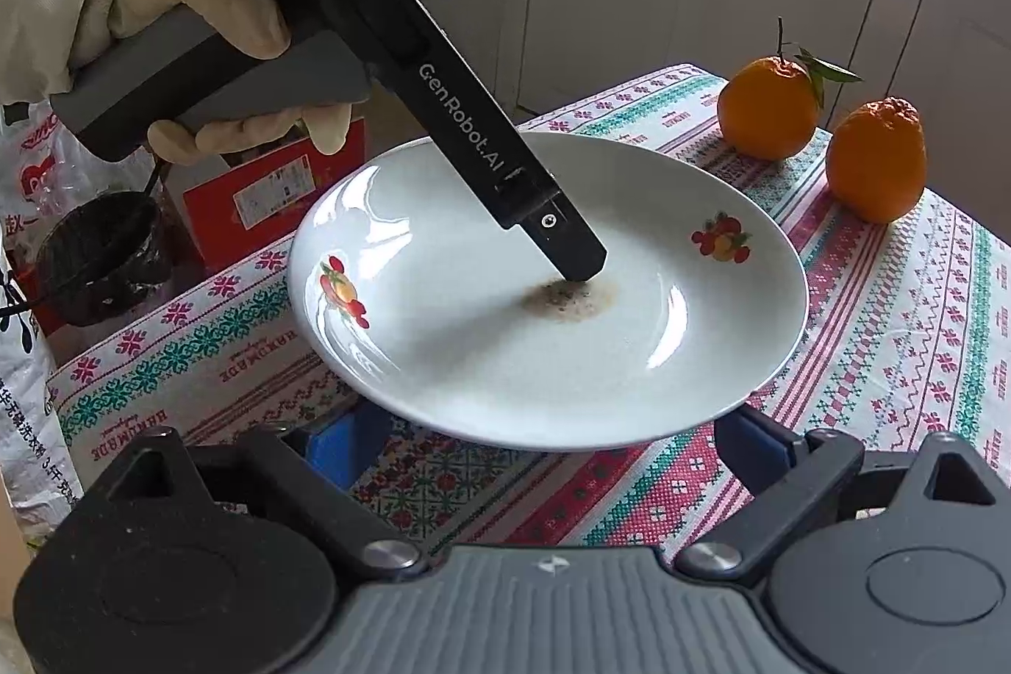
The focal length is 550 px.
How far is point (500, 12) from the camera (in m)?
1.28
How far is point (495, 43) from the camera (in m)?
1.35
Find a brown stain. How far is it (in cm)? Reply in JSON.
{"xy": [561, 300], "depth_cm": 17.8}
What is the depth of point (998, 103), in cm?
70.5
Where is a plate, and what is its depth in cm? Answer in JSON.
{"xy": [438, 311], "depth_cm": 16.9}
